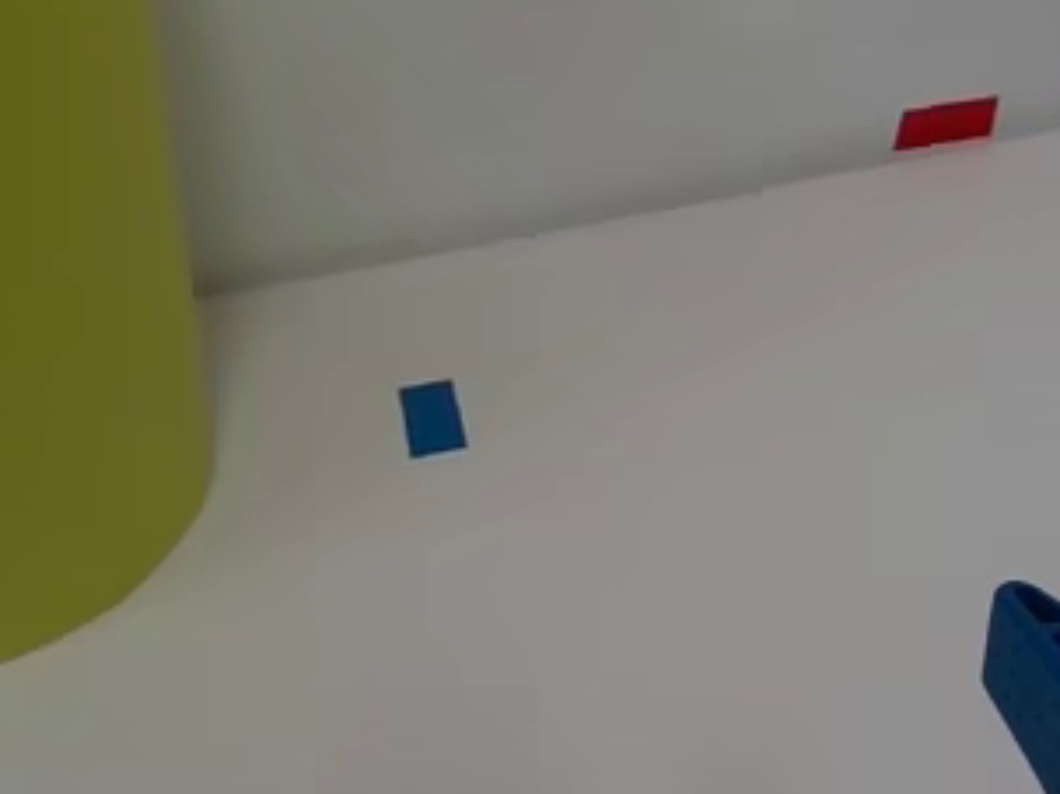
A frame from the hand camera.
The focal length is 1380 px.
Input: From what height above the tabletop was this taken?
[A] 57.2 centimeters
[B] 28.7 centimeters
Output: [B] 28.7 centimeters
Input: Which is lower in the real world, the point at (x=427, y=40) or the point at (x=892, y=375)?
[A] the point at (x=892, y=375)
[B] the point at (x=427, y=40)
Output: [A] the point at (x=892, y=375)
